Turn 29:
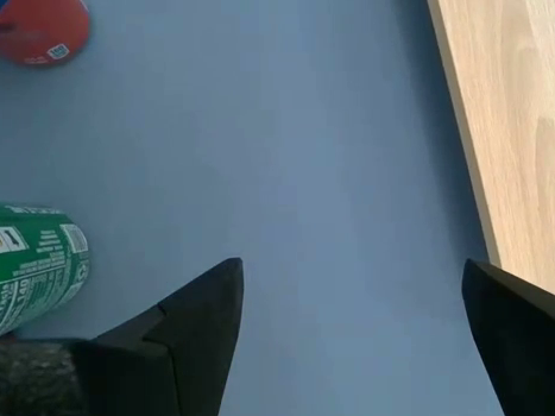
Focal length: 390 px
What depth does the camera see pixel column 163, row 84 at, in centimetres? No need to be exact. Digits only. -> 27
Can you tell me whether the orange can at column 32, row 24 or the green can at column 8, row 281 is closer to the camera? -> green can
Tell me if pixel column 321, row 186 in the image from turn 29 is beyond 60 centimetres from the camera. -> no
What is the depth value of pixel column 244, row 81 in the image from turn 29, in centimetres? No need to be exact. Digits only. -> 27
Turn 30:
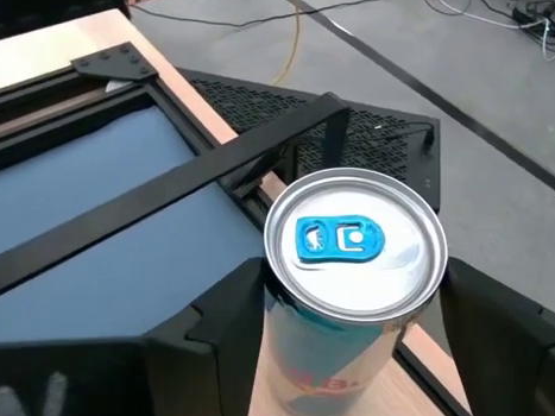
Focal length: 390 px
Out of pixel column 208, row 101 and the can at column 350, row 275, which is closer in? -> can at column 350, row 275
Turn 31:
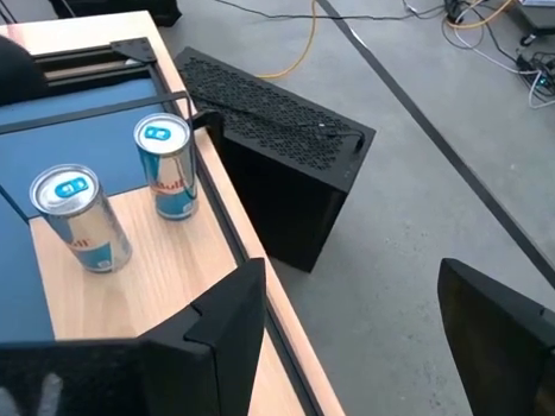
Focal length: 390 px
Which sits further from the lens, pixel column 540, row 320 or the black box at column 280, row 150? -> black box at column 280, row 150
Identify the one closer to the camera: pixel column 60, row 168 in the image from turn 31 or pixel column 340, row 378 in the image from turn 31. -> pixel column 60, row 168 in the image from turn 31
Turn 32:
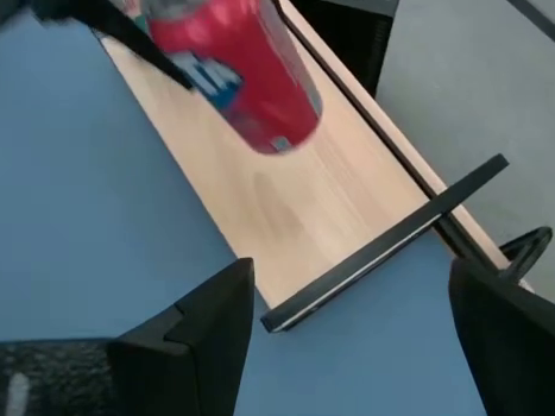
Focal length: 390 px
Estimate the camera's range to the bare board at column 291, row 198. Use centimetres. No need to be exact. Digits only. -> 40
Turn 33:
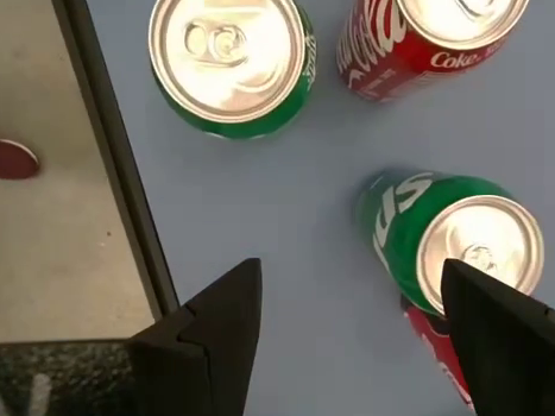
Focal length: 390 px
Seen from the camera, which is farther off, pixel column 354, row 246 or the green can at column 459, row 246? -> pixel column 354, row 246
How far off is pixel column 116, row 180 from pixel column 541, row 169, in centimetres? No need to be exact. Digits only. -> 30
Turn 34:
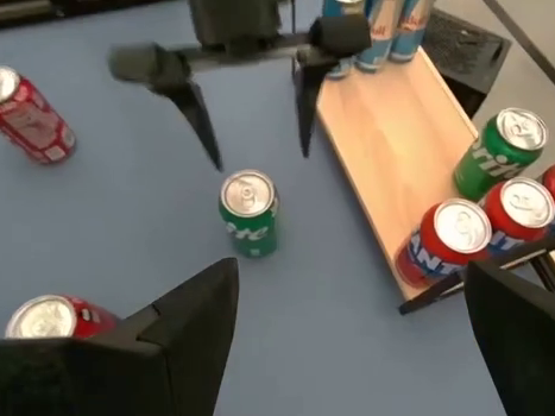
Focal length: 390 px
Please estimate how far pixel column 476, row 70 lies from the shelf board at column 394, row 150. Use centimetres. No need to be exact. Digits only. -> 69
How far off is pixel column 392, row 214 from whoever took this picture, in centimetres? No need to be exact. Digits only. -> 48
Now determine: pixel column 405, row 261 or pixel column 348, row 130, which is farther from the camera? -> pixel column 348, row 130
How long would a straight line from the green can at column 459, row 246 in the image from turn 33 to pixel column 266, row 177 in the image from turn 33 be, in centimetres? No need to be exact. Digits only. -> 15
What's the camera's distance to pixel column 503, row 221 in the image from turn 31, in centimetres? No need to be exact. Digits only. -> 165
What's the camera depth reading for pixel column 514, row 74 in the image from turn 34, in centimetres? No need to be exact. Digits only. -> 176
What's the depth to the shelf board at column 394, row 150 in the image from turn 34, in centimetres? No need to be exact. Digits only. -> 52
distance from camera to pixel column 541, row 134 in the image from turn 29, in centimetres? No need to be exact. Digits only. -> 26
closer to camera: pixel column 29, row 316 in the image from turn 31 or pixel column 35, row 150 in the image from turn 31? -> pixel column 29, row 316 in the image from turn 31
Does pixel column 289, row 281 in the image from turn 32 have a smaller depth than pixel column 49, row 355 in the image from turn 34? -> no
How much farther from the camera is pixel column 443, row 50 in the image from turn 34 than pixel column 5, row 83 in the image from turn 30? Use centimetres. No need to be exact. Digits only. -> 63
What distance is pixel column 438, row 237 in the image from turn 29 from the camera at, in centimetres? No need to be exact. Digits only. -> 29
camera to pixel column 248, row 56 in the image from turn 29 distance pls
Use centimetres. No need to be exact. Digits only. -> 28
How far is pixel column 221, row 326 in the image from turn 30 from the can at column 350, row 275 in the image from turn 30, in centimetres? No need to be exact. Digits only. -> 4
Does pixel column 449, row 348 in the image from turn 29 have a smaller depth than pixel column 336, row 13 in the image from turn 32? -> yes
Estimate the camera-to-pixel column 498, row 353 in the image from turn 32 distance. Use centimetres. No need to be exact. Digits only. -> 8
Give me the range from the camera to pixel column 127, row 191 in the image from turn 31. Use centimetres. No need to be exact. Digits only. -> 51
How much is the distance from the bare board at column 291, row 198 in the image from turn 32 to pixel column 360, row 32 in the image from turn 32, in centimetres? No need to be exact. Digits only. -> 72
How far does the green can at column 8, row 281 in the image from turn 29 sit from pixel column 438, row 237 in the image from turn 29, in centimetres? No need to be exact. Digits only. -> 26
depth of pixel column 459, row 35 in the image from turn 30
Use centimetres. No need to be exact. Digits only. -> 200
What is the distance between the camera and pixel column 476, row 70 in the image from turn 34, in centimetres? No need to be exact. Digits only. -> 100
